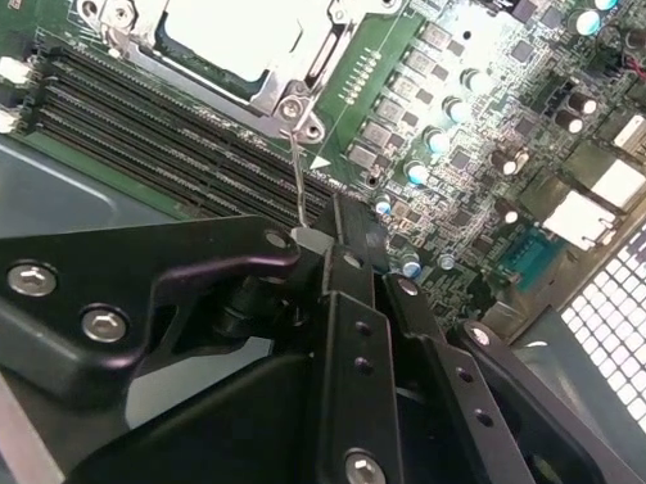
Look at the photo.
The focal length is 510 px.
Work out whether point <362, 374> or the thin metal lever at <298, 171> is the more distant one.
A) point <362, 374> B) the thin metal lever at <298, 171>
B
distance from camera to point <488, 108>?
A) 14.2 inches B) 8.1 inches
B
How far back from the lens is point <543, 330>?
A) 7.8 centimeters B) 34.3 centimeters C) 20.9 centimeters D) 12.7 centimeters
C
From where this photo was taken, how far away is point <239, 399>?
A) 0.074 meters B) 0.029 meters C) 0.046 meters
A
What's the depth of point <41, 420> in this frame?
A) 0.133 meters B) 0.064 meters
B
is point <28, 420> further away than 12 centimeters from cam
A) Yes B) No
B
